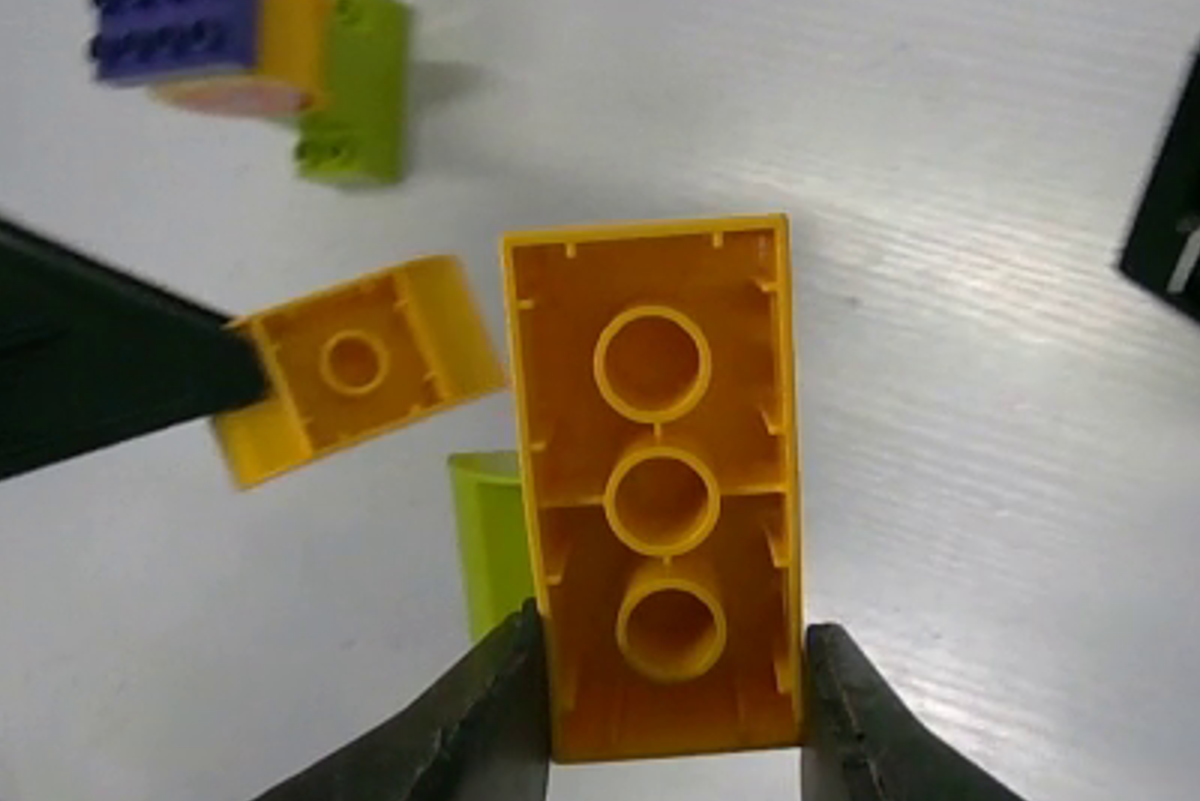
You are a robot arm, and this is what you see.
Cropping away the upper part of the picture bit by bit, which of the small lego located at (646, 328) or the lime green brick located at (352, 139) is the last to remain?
the small lego
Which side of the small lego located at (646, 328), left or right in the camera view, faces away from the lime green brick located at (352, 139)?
right
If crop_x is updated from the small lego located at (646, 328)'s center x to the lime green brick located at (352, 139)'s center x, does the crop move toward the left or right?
left
